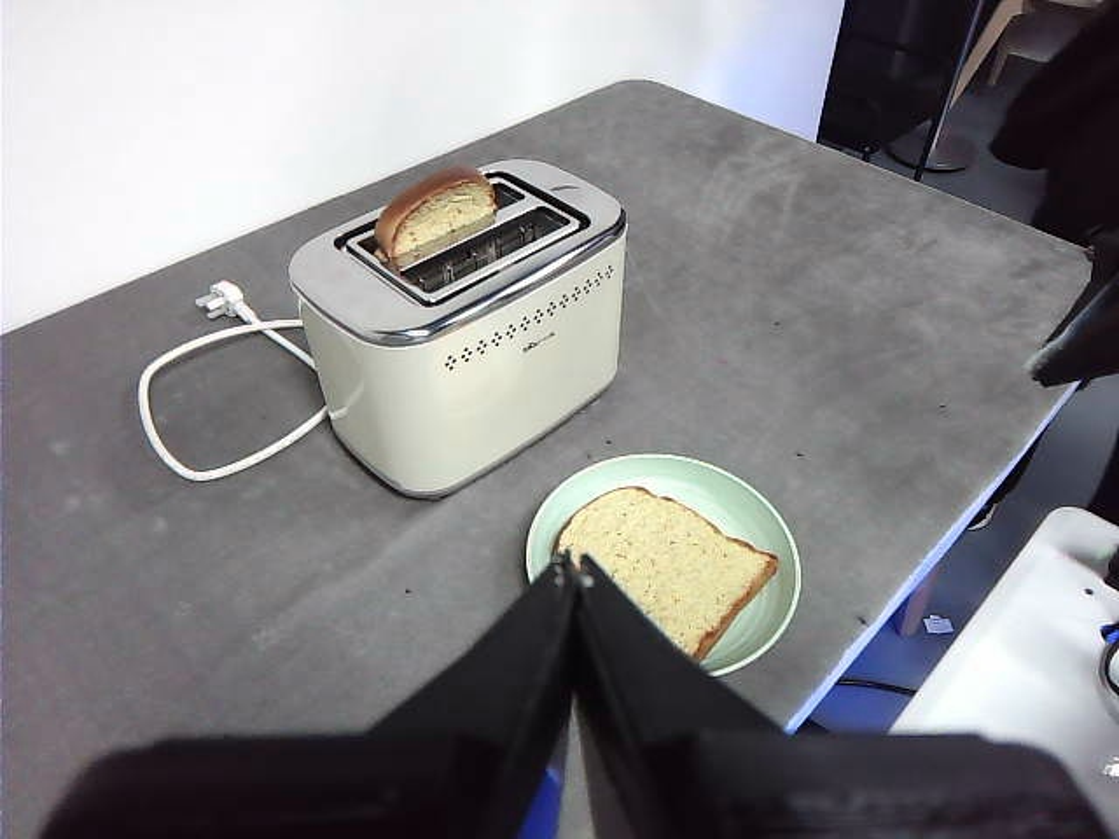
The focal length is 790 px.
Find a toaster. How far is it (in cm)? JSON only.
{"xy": [457, 357], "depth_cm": 54.4}
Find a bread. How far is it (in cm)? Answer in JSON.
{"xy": [689, 575], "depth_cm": 58.4}
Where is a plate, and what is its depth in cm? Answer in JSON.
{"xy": [721, 497], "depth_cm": 63.6}
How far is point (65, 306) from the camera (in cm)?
83.0
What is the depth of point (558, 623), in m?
0.104
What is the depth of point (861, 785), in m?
0.052
